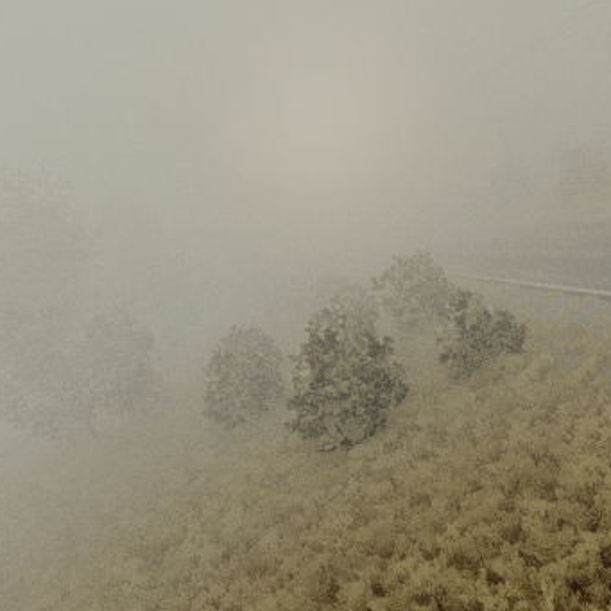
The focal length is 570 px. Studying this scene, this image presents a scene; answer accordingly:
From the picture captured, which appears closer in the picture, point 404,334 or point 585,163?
point 404,334

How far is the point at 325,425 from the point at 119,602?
25.7 ft

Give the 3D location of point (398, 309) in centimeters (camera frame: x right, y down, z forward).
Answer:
(418, 25, 2618)

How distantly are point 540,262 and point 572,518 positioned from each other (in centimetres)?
1969

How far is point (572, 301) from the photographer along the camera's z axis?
20437 millimetres

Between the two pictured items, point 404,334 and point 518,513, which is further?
point 404,334

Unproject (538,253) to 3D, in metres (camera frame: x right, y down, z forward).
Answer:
(11.61, -2.49, 29.26)

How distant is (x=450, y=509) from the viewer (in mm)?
11594

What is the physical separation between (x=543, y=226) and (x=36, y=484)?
34505 millimetres

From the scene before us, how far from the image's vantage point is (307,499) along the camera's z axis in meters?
14.1

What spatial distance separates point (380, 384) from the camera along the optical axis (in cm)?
1653

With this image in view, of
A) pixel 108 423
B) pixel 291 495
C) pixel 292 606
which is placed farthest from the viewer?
pixel 108 423

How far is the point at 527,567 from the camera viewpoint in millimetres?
9089

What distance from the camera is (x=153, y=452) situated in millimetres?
27180

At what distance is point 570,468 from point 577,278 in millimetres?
13294

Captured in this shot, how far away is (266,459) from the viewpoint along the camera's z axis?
19043 mm

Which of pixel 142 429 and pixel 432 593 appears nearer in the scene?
pixel 432 593

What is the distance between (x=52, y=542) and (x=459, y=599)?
59.2 ft

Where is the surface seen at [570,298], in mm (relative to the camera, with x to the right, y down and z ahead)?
(9458, -179, 20856)

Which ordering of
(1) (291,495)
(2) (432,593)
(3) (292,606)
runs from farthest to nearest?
(1) (291,495)
(3) (292,606)
(2) (432,593)

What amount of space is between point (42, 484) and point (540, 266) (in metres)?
28.6
